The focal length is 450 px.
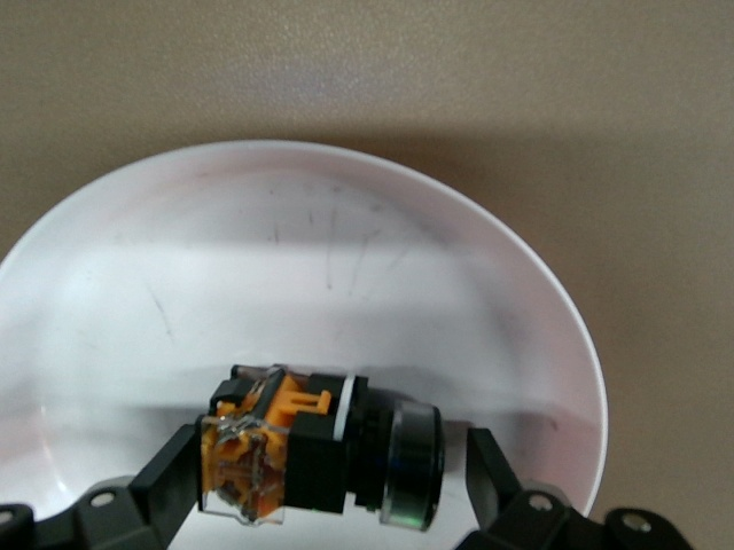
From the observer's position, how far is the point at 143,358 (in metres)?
0.138

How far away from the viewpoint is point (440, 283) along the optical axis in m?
0.126

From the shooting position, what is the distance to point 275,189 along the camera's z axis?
0.117 metres

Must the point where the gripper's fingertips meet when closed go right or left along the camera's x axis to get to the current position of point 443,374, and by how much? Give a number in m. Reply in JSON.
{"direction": "right", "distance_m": 0.034}

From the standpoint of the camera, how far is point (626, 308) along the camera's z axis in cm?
13.3

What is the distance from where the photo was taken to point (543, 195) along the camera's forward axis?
0.122 metres

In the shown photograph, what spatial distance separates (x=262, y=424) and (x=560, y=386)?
0.085m

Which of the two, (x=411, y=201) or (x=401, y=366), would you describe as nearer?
(x=411, y=201)

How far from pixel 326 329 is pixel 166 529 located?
0.230 feet

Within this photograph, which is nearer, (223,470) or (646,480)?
(223,470)

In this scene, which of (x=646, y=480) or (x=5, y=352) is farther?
(x=646, y=480)

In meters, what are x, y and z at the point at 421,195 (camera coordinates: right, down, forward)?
(0.012, -0.020, 0.108)

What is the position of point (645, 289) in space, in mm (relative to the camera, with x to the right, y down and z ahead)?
(82, 4, 131)

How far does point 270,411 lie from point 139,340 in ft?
0.164

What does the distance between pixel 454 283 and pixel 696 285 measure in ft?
0.240

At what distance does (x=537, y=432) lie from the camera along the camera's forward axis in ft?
0.461

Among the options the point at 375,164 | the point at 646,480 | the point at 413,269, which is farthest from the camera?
the point at 646,480

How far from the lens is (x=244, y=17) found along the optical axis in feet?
0.359

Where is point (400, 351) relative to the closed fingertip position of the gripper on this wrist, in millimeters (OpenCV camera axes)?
(20, -37, -28)

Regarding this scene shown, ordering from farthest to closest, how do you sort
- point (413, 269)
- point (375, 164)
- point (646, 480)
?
point (646, 480), point (413, 269), point (375, 164)

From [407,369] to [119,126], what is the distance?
107 millimetres

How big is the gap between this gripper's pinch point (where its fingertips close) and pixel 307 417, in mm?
52

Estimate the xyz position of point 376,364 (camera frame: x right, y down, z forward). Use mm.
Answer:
(2, 27, 137)

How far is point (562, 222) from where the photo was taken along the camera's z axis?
0.125 metres

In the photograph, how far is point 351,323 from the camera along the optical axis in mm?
133

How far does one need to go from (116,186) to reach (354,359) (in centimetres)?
8.0

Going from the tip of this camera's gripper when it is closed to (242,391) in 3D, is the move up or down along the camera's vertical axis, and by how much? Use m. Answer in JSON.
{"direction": "up", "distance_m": 0.027}
